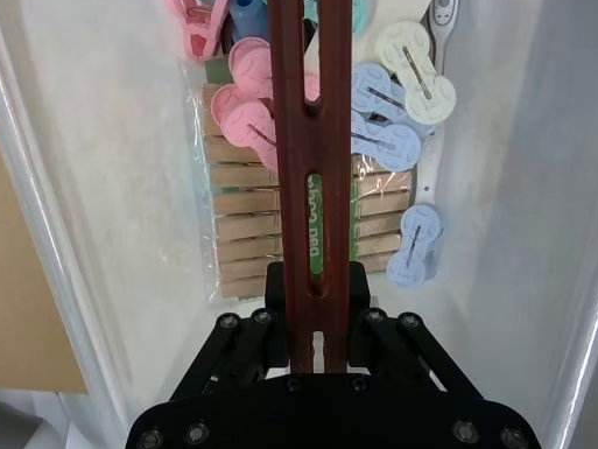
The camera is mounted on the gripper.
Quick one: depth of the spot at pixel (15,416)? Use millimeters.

Its depth is about 523 millimeters.

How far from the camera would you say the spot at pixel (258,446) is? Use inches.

That's 4.1 inches.

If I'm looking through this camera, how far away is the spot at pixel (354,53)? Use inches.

I'd say 9.2 inches.

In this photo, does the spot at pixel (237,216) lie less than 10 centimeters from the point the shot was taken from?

No

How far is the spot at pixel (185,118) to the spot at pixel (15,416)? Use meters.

Somewhere around 0.473 meters.

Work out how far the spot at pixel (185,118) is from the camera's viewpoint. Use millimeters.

Depth: 263 millimeters.

